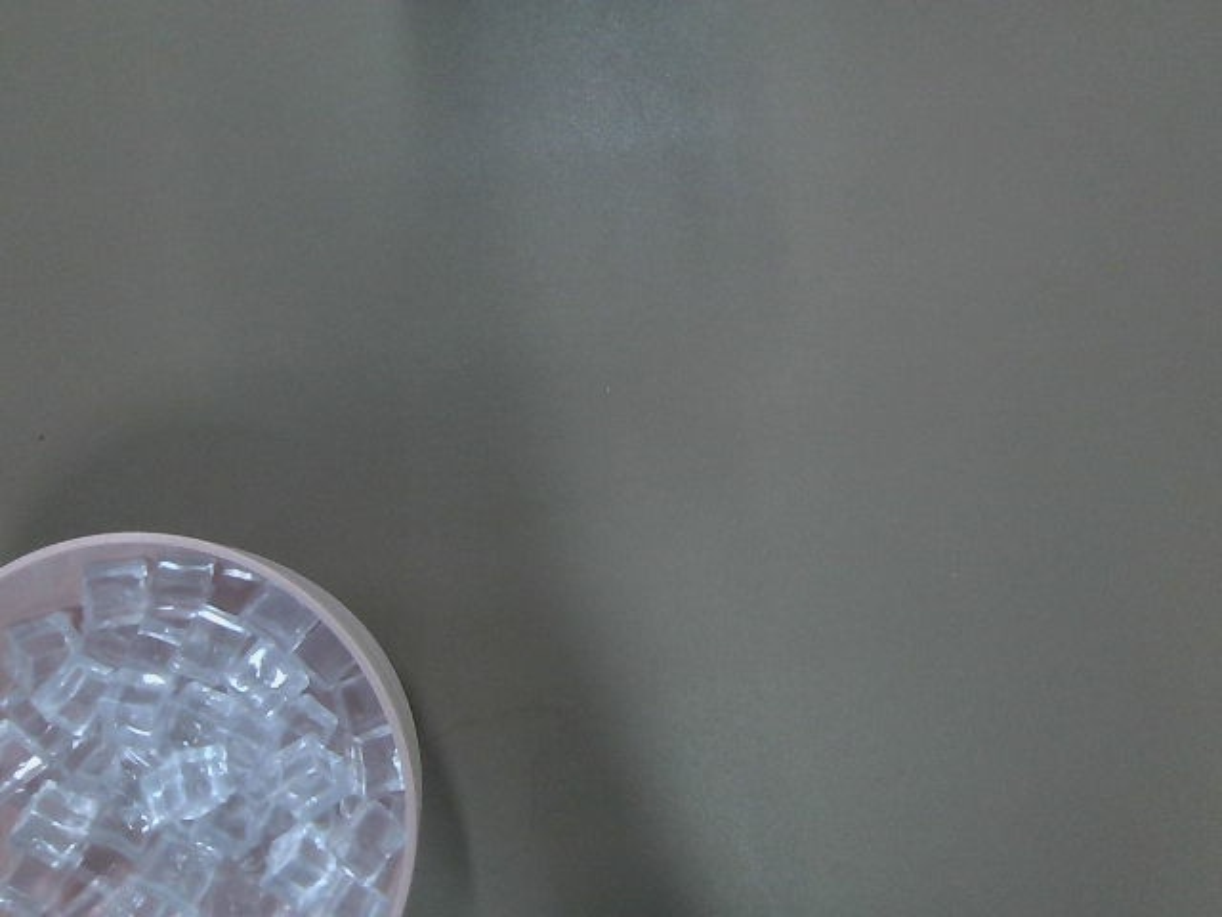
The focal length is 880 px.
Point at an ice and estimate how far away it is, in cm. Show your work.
Position in the image: (52, 826)
Edges: (39, 857), (72, 793)
Apparent size = √((72 − 39)² + (857 − 793)²) = 72 px
Real size ≈ 2.9 cm
Distance = focal length × real size ÷ apparent size = 880 × 2.9 ÷ 72 = 35.4 cm
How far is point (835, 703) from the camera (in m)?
0.39
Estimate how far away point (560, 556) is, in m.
0.40
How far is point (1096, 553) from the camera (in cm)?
39.0
